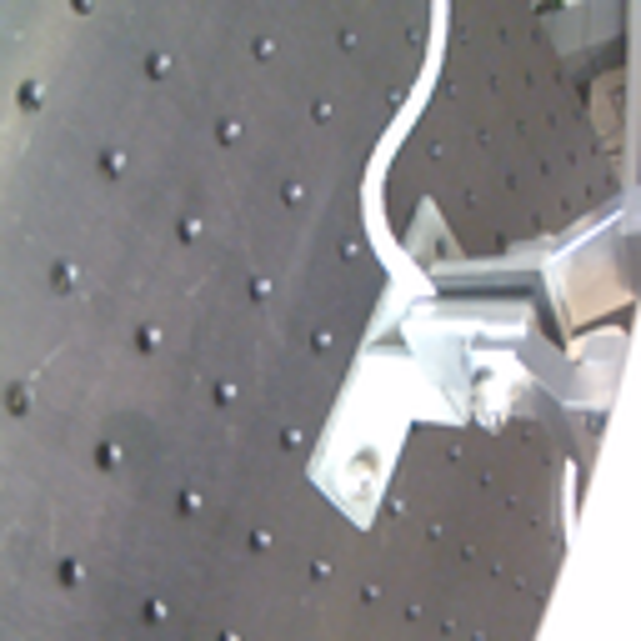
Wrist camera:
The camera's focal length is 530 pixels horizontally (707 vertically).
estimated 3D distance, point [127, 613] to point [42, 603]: 2.3 centimeters.
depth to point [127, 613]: 12.6 centimeters.
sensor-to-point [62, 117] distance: 11.7 centimeters.
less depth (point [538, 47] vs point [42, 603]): Point [42, 603].
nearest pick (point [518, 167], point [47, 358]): Point [47, 358].
